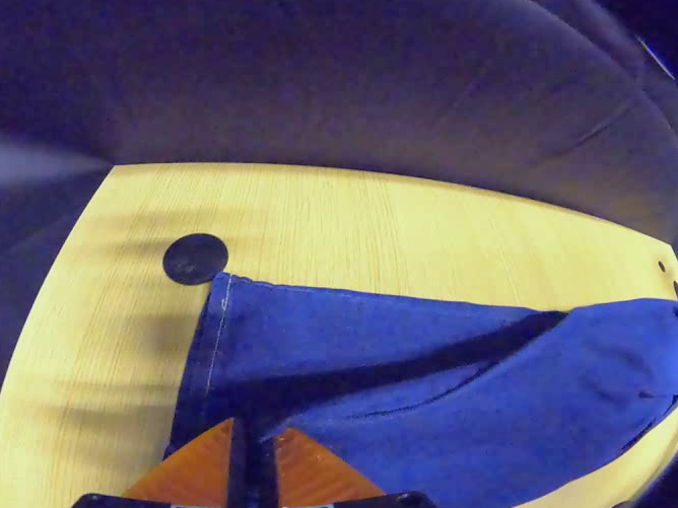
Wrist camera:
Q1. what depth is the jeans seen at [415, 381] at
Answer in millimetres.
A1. about 206 mm

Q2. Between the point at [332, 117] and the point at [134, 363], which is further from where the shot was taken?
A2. the point at [332, 117]

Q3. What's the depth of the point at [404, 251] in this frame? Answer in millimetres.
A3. about 294 mm

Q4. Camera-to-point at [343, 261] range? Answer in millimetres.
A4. about 274 mm

